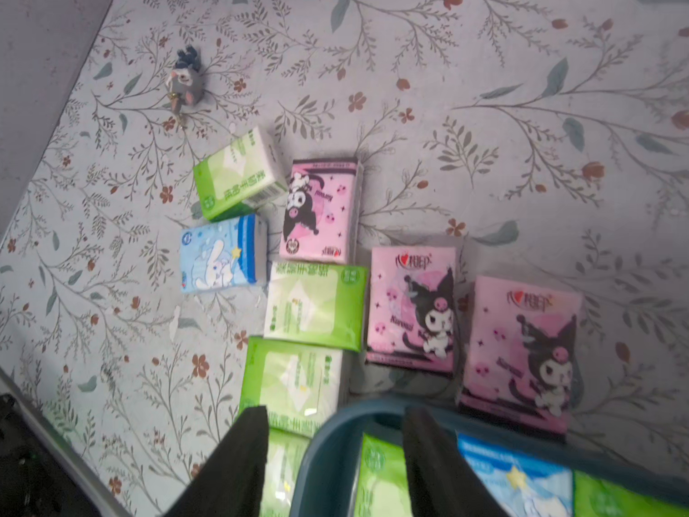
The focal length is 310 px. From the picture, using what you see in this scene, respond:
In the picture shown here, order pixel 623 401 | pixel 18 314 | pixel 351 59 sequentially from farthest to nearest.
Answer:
pixel 18 314 → pixel 351 59 → pixel 623 401

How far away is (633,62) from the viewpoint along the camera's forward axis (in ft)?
0.661

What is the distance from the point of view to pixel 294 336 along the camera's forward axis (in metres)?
0.209

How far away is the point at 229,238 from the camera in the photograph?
0.241 metres

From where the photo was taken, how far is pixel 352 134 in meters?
0.254

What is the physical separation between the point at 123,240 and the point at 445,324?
1.066ft

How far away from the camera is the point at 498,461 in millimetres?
163

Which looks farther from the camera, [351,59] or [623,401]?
[351,59]

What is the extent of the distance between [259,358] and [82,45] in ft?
1.827

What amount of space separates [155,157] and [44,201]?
17.8 centimetres

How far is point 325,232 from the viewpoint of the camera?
8.52 inches

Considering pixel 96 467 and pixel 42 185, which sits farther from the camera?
pixel 42 185

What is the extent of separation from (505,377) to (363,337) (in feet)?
0.271

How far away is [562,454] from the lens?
0.430ft

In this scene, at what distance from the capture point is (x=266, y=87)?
0.948 ft

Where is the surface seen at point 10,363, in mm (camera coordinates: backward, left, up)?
(-335, 380, -112)

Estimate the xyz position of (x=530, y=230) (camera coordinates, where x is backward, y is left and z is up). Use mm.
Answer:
(-204, -121, 17)

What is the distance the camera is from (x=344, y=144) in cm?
25.5

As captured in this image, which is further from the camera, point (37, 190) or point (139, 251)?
point (37, 190)

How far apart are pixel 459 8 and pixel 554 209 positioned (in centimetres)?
16.7

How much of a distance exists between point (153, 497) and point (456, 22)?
17.31 inches

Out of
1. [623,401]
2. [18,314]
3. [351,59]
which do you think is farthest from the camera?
[18,314]

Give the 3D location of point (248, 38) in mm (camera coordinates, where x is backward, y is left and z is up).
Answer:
(-306, 99, 210)
